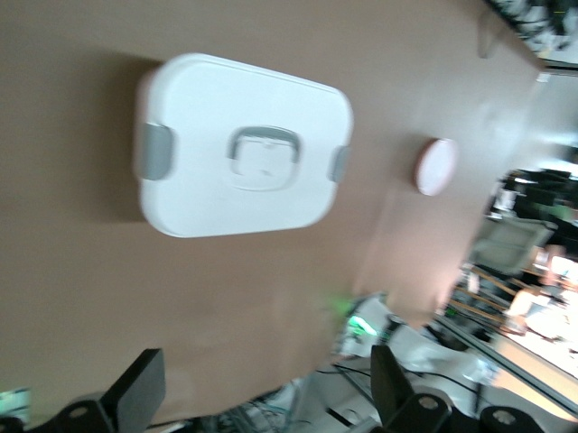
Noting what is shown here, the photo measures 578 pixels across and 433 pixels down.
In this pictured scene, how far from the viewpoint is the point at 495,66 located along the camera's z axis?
109.5 centimetres

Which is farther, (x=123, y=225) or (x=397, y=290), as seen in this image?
(x=397, y=290)

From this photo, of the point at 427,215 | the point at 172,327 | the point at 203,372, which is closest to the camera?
the point at 172,327

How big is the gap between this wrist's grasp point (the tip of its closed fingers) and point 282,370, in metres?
0.96

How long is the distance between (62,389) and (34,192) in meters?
0.38

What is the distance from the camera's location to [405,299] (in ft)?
4.52

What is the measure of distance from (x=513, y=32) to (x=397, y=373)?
1.32m

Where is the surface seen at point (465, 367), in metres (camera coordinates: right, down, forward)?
(0.468, 0.397, 0.935)

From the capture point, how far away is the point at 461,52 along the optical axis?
96.1 cm

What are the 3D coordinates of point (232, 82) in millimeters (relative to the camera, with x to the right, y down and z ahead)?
(-75, -175, 444)

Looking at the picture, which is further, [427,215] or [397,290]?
[397,290]

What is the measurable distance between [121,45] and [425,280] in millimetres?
1319

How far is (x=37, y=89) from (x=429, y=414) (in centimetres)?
55.0

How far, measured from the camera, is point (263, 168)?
523 millimetres

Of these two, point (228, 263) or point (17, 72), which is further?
point (228, 263)

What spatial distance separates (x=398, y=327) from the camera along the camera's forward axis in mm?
1072

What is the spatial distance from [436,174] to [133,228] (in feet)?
2.96

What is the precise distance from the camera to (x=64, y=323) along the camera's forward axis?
0.58m

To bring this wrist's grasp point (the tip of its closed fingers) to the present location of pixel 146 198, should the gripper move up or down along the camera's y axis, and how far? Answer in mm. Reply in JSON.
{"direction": "up", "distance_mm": 91}

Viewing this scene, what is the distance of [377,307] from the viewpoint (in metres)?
1.15

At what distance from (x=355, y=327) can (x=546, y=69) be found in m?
1.21

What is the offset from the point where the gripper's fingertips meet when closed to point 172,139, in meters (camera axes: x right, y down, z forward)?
(-0.136, -0.162, 0.265)

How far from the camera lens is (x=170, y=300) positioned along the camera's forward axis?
27.47 inches

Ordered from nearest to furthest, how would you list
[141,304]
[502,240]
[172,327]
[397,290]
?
1. [141,304]
2. [172,327]
3. [397,290]
4. [502,240]

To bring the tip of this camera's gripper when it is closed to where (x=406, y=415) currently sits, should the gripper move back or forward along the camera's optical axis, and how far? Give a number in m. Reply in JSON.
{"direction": "back", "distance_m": 0.065}

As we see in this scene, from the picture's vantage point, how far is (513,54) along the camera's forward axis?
1.14m

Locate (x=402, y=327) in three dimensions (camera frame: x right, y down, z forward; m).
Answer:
(0.339, 0.328, 1.071)
